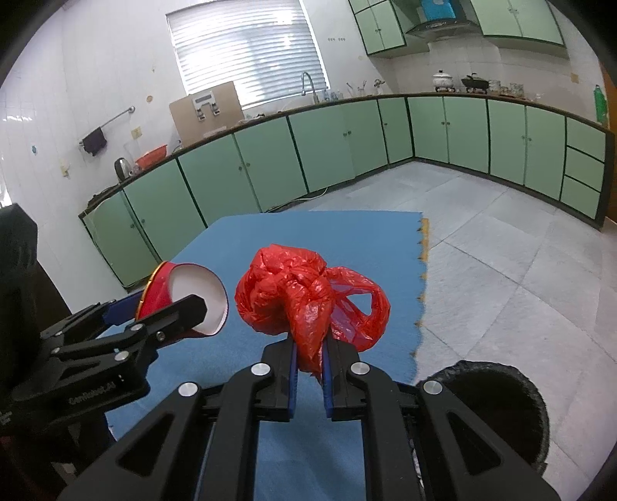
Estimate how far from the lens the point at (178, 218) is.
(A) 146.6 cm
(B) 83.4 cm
A
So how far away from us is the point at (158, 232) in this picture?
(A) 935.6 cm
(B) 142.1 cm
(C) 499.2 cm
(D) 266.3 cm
B
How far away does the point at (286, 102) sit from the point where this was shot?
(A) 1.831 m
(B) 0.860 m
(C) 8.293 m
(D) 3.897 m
A
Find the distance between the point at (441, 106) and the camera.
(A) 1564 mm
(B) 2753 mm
A
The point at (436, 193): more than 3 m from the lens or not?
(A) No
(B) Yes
A
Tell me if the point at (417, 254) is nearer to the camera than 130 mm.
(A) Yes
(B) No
B
